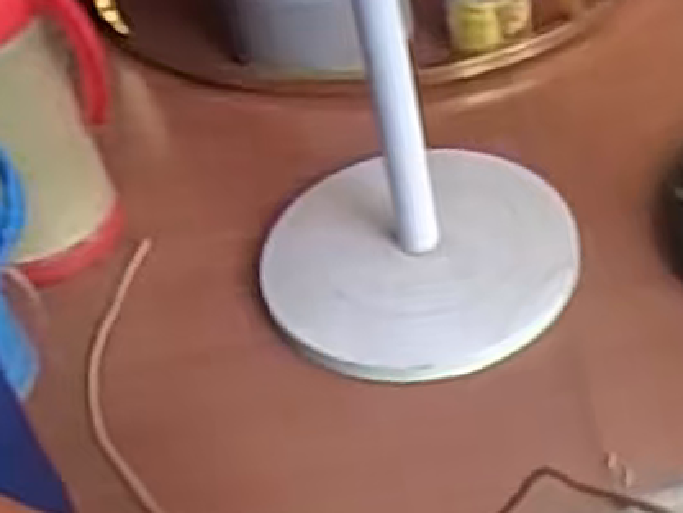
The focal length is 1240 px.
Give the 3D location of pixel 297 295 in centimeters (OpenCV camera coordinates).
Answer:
(-3.5, 3.4, 111.9)

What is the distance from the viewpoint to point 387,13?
1.03 meters

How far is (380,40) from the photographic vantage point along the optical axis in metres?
1.05

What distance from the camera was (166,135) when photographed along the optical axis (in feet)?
4.97

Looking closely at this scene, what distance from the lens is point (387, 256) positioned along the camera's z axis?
1151 mm

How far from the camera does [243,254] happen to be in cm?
123.5

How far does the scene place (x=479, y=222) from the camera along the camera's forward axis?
3.895ft

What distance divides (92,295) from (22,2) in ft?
1.10

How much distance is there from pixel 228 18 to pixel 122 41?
0.462ft

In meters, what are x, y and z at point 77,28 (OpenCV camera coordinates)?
(-0.217, -0.194, 1.123)

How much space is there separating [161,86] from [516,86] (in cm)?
40.1

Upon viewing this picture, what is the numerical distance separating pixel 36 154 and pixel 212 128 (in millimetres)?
322

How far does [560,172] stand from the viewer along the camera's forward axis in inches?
52.43

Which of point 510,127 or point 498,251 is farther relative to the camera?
point 510,127

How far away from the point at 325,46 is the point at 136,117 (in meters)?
0.27

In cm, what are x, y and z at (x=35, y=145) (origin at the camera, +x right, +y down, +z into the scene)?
(-25.8, -9.7, 115.7)

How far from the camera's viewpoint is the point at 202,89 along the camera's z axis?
1.43m

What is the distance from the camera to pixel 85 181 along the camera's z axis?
3.893 feet

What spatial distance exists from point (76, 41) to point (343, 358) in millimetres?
354
